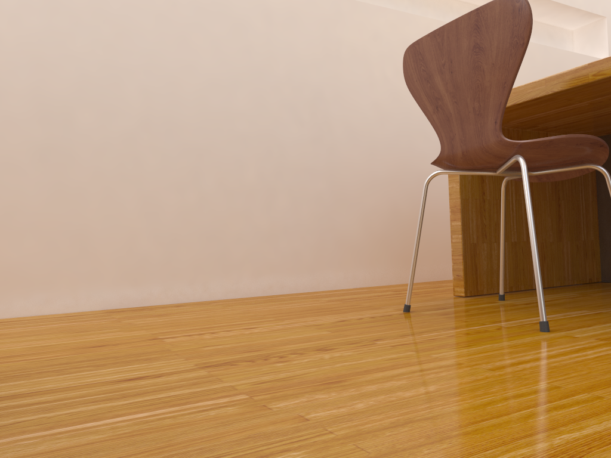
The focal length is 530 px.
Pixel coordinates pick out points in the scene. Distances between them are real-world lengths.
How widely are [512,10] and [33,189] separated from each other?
4.57 ft

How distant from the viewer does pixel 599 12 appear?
310 centimetres

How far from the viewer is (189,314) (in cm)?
149

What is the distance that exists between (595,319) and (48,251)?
59.0 inches

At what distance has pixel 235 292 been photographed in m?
1.91

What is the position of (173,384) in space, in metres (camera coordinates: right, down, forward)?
(-0.18, 0.21, 0.73)

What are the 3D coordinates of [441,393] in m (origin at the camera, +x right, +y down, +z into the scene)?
(0.16, 0.20, 0.64)

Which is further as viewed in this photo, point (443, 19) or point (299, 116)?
point (443, 19)

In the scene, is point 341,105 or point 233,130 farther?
point 341,105

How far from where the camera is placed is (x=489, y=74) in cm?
115

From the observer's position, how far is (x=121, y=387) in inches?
28.4

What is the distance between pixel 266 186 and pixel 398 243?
2.18 feet

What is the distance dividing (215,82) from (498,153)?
1108mm

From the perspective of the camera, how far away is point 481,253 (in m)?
1.72

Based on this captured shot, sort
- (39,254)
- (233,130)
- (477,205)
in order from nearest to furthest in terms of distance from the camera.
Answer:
(39,254), (477,205), (233,130)

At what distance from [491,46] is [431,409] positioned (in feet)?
2.80

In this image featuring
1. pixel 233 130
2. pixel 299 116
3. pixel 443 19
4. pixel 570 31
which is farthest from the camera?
pixel 570 31

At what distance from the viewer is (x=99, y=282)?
169cm

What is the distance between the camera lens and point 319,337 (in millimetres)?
1048

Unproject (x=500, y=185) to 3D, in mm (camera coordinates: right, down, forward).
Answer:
(653, -145, 1773)

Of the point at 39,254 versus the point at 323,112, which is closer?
the point at 39,254

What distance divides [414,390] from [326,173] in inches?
60.2

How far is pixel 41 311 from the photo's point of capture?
1.60 m
